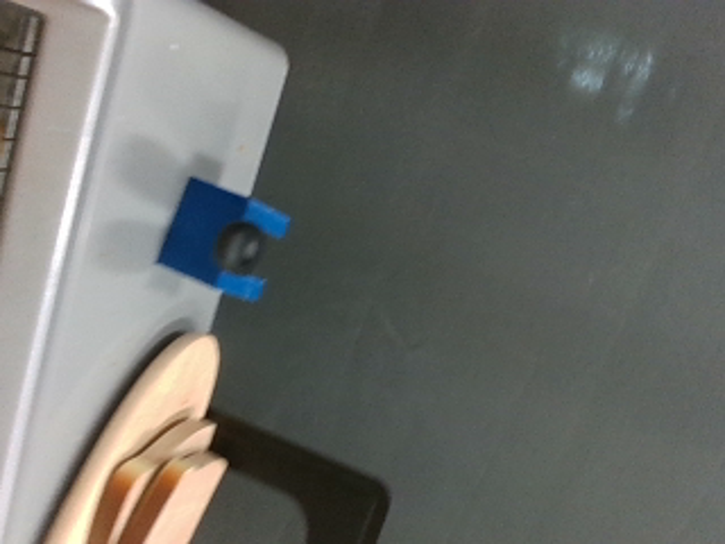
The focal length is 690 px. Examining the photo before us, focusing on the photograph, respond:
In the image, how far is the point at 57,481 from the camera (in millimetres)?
344

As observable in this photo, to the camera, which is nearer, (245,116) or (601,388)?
(245,116)

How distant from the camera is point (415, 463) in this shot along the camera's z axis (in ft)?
1.989

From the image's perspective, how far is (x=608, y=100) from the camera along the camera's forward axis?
540 mm

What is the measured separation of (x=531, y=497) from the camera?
58.6 cm

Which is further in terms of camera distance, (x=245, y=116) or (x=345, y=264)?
(x=345, y=264)

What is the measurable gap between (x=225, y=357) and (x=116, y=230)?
13.32 inches

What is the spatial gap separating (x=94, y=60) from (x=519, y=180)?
37.1cm

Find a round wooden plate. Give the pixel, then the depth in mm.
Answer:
(141, 443), 379 mm

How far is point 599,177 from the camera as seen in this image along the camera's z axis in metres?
0.547

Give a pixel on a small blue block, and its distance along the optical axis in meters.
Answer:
(195, 230), 0.354 meters

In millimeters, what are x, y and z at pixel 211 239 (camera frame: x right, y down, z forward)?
(-81, -15, 350)

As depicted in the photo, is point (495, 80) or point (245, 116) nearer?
point (245, 116)

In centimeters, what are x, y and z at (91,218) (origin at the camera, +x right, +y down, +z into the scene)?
(-11.8, -2.1, 29.3)

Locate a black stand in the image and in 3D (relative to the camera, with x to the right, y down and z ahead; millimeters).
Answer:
[306,488], at (-43, 143, 453)

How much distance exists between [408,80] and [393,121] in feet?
0.115

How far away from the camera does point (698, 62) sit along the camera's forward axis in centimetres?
52.3

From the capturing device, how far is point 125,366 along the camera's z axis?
0.370 m

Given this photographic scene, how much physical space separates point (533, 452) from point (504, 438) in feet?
0.085

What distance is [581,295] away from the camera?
0.559m
